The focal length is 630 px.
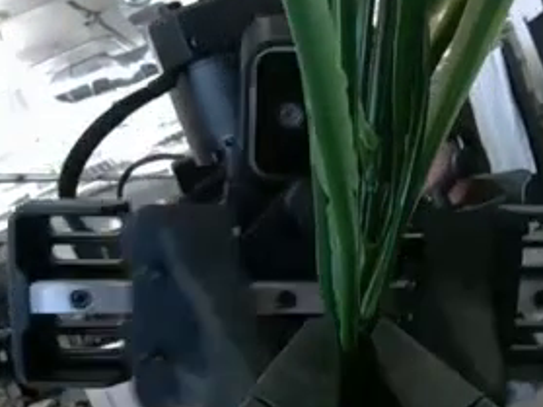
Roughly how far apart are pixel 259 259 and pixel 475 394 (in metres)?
0.096

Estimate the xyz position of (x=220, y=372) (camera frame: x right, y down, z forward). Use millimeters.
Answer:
(-13, 43, 158)

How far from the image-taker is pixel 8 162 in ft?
17.026

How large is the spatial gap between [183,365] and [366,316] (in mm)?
75

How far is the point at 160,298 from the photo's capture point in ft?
0.543

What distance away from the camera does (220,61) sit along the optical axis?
0.239m

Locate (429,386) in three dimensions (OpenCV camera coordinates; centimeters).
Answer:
(1.9, 2.3, 7.6)

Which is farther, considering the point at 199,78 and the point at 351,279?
the point at 199,78

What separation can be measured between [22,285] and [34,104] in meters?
5.418

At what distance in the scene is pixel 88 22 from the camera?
196.65 inches

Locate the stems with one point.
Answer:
(372, 100)

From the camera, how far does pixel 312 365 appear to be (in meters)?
0.083

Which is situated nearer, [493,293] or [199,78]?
[493,293]

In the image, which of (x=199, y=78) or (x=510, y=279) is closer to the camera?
(x=510, y=279)

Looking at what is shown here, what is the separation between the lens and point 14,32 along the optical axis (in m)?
4.806

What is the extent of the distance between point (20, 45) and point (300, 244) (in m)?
5.174

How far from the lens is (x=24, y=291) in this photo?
0.577ft

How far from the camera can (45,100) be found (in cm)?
521.2
